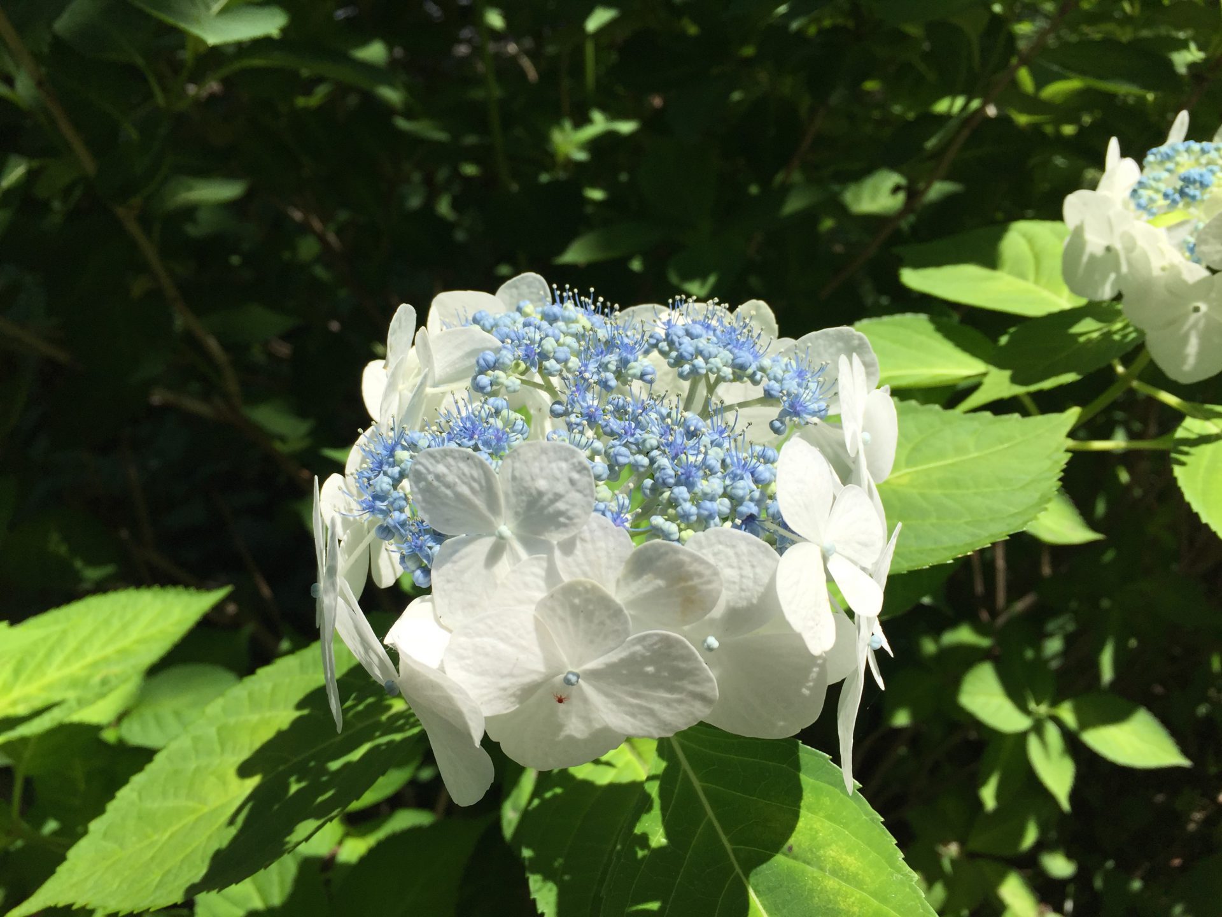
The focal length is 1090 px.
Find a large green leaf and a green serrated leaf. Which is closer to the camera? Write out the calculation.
Large green leaf: pixel (1054, 351), depth: about 34.1 cm
Green serrated leaf: pixel (969, 479), depth: about 30.0 cm
Compare the depths: 30.0 < 34.1
Closer to the camera: green serrated leaf
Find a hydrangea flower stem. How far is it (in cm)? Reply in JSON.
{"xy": [1122, 444], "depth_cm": 34.1}
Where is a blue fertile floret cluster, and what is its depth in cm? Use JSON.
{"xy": [613, 417], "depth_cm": 25.7}
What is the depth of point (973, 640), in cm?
46.3
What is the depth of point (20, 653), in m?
0.371
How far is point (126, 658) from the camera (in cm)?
36.5
